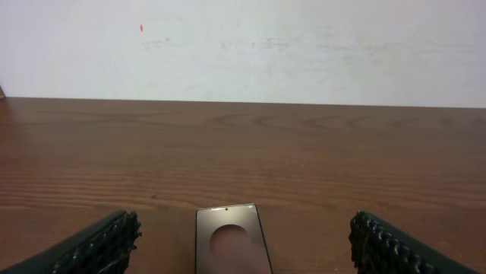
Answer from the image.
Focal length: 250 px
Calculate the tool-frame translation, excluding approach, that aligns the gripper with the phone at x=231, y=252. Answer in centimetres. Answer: 1.4 centimetres to the left / 15.5 centimetres down.
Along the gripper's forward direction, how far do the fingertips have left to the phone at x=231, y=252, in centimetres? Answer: Around 11.3 centimetres.
